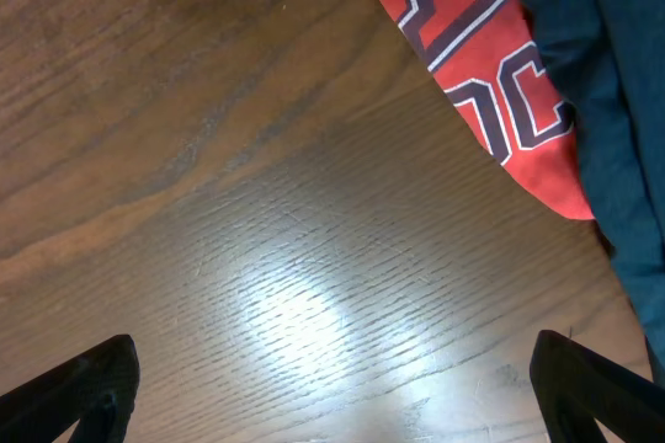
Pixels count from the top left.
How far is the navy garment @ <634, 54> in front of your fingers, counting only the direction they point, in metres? 0.098 metres
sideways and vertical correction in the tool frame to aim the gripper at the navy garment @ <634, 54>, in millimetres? right: 119 millimetres and up: 66 millimetres
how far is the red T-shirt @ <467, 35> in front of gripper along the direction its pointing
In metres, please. 0.125 metres
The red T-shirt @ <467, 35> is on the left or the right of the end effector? right
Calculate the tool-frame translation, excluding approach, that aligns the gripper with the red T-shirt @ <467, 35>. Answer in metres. right: 0.060 metres and up: 0.073 metres
